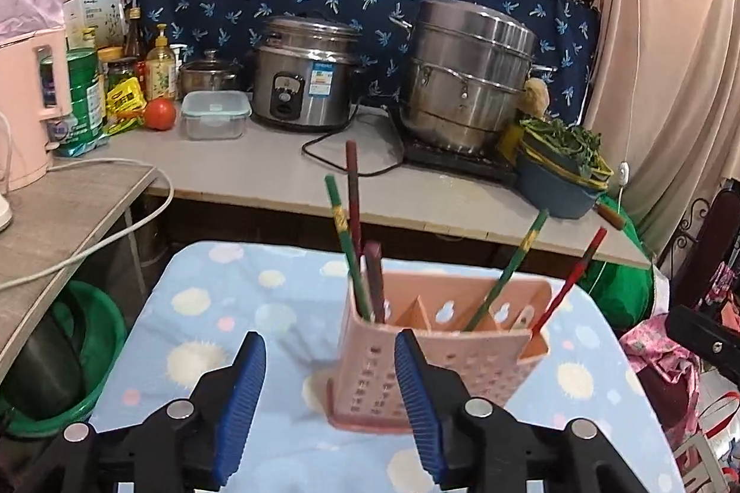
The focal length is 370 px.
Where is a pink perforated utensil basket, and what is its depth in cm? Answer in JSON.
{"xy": [494, 357], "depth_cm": 25.2}
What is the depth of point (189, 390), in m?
0.318
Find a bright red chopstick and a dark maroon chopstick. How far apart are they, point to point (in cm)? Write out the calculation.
Bright red chopstick: at (583, 263), depth ≈ 27.6 cm
Dark maroon chopstick: at (352, 145), depth ≈ 25.3 cm
Offset across the image ≈ 23.4 cm
Depth offset = 27.6 - 25.3 = 2.3 cm
Total distance = √(offset across the image² + depth offset²) = √(23.4² + 2.3²) = 23.5 cm
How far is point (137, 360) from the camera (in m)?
0.333
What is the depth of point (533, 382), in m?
0.364
